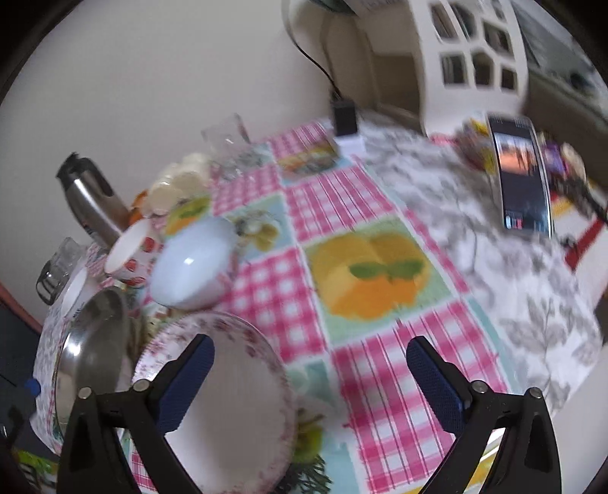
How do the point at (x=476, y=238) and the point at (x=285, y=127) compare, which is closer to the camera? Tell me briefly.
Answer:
I'd say the point at (x=476, y=238).
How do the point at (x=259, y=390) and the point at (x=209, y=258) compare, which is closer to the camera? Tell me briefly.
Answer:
I'd say the point at (x=259, y=390).
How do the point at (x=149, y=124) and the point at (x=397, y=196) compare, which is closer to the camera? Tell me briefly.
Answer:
I'd say the point at (x=397, y=196).
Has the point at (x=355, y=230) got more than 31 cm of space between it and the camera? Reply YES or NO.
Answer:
NO
